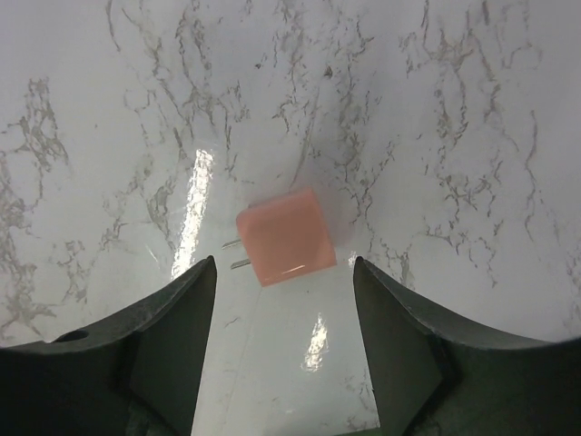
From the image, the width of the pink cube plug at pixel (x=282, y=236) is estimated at 4.2 cm.
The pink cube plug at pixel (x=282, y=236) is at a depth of 17.8 cm.
